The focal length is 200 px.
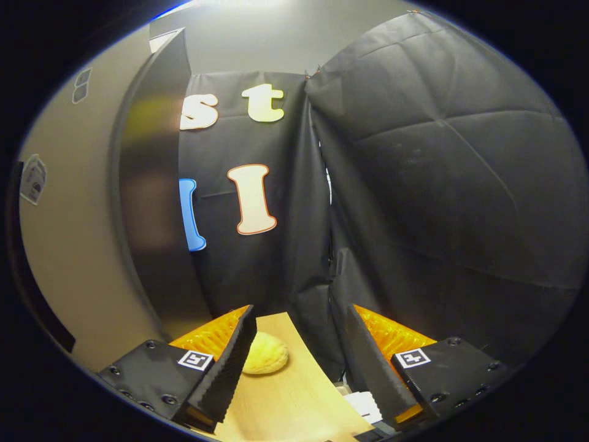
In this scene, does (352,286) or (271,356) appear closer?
(271,356)

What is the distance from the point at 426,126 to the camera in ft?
1.065

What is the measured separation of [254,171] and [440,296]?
0.790 m

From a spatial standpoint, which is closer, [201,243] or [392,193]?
[392,193]

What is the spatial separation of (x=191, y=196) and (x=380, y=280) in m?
0.749

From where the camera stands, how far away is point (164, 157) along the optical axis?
0.353m

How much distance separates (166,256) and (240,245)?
16.45 inches

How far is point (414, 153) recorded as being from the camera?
1.256ft

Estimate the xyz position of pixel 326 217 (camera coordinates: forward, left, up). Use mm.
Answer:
(819, -133, 16)

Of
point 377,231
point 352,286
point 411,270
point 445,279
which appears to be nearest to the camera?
point 445,279

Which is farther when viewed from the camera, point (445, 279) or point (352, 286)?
point (352, 286)

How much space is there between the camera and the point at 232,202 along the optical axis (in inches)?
28.46

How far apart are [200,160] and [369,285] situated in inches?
33.63

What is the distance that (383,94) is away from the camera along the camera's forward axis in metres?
0.408

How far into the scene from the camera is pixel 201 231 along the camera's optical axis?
2.227ft

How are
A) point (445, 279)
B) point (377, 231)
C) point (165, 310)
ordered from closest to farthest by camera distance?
point (165, 310)
point (445, 279)
point (377, 231)

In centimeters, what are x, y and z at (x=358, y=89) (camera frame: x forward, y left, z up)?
(49.6, -20.7, 50.0)

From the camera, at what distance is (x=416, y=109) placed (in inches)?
13.01

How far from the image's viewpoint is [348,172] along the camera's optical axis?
0.679 metres

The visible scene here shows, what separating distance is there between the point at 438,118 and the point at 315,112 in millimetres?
647

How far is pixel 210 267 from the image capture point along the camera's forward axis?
2.301ft

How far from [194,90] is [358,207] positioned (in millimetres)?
937

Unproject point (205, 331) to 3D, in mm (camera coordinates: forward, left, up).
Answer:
(96, 57, -78)
